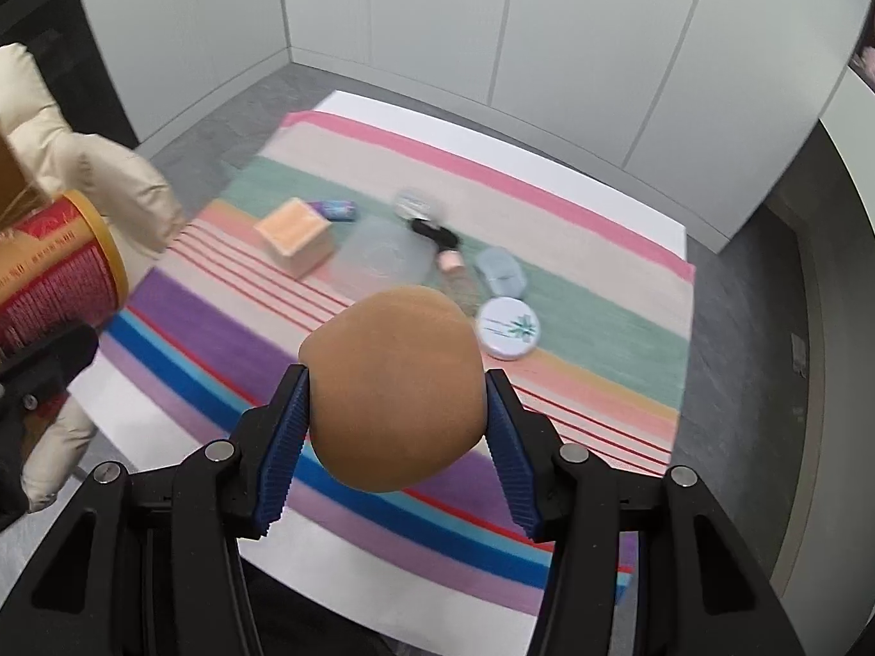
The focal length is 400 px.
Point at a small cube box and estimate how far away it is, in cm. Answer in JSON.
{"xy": [299, 237], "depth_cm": 33.9}
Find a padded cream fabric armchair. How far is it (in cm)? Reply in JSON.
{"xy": [64, 159], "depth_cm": 41.2}
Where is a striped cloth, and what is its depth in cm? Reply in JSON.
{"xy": [206, 337], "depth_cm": 33.3}
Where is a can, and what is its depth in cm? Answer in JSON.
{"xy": [78, 274], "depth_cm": 10.6}
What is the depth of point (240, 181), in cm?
43.9
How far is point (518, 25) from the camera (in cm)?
88.3
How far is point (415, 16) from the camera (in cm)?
103.4
